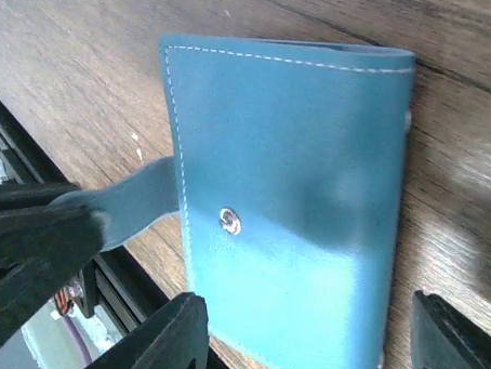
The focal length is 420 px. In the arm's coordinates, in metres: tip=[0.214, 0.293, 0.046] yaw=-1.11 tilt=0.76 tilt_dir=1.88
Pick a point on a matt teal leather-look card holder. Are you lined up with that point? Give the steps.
Matt teal leather-look card holder: at (289, 130)
Spot straight below the gripper: (359, 283)
Gap right in the image ≈ -0.019 m
Gap up in the image ≈ 0.038 m
Image right, in the arm's axes = (cos(yaw), sin(yaw)) = (cos(-1.11), sin(-1.11)) = (0.445, -0.896)
Image up, in the arm's axes = (-sin(yaw), cos(yaw)) = (0.896, 0.445)
Move = gap right × image right + gap up × image up = -0.019 × (0.445, -0.896) + 0.038 × (0.896, 0.445) = (0.026, 0.034) m
New position = tip + move = (0.214, 0.293) + (0.026, 0.034) = (0.240, 0.327) m
Distance to move = √(0.026² + 0.034²) = 0.043 m
Lined up (within 0.02 m)? 0.043 ≥ 0.02, so no
